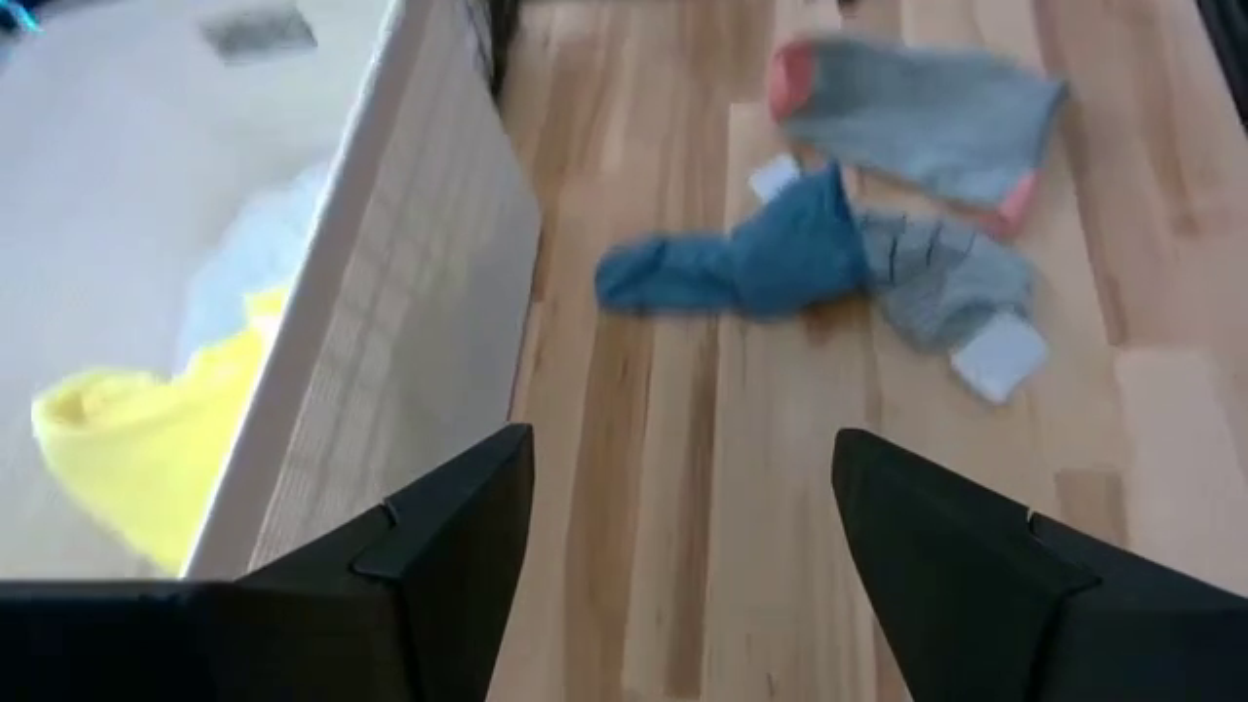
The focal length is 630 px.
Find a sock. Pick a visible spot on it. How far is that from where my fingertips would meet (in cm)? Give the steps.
Where the fingertips would meet: at (686, 466), depth: about 11.0 cm
Sock: at (929, 116), depth: about 43.3 cm
Forward = object depth - fingertip depth = 43.3 - 11.0 = 32.3 cm
Right of the fingertips: about 19.8 cm
Down from the fingertips: about -18.5 cm
Total distance = sqrt(forward^2 + right^2 + down^2) = sqrt(32.3^2 + 19.8^2 + (-18.5)^2) = 42.2 cm
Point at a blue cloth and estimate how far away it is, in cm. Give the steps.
Location: (786, 262)
Edges: (626, 311), (854, 224)
Span in pixels = sqrt((854 - 626)^2 + (311 - 224)^2) = 244 px
Physical span: about 15.9 cm
Distance from the camera = focal length * physical span / span in pixels = 630 * 15.9 / 244 = 41.1 cm
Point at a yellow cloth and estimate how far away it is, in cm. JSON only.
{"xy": [137, 429], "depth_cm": 28.6}
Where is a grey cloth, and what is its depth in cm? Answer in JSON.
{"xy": [950, 279], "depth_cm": 37.4}
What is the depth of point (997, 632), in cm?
6.7
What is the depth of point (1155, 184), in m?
0.38
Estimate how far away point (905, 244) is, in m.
0.39
